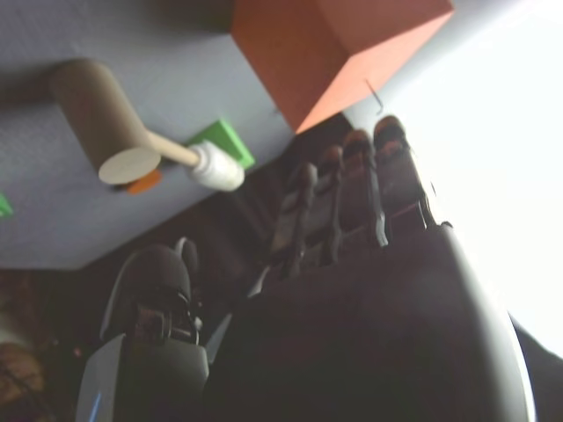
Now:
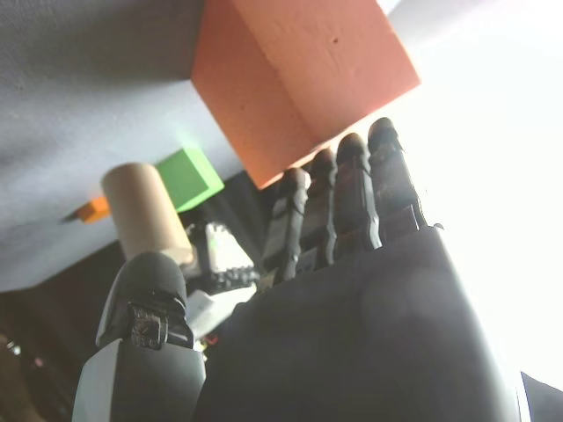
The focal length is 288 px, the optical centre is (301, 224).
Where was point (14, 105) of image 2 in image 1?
[75, 40]
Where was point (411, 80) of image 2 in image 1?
[443, 7]
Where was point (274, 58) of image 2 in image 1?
out of view
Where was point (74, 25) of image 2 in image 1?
out of view
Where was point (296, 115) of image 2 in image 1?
[331, 35]
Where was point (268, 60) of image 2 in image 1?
out of view
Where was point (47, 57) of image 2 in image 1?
out of view
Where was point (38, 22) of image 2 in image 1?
out of view
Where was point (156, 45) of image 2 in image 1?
out of view
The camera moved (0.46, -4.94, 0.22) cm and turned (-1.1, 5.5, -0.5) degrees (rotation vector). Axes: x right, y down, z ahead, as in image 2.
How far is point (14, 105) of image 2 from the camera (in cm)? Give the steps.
In image 1: (75, 40)
Lens distortion: too large to triangulate
Estimated depth ≈ 14.8 cm
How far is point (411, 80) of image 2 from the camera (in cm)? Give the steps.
In image 1: (443, 7)
Lens distortion: small
Corrected for the turn = (443, 7) rotated by (1.1, -5.5, 0.5) degrees = (414, 9)
Shift in y = 9 - 80 = -71 px
Pixels from centre = 9 - 224 = -215 px
Depth = (focal length × move down - pixels from centre × move ahead) / shift = (288 × (-4.94) - (-215) × 0.22) / (-71) = (-1422.72 - (-47.3)) / (-71) = -1375.42 / (-71) = 19.4 cm
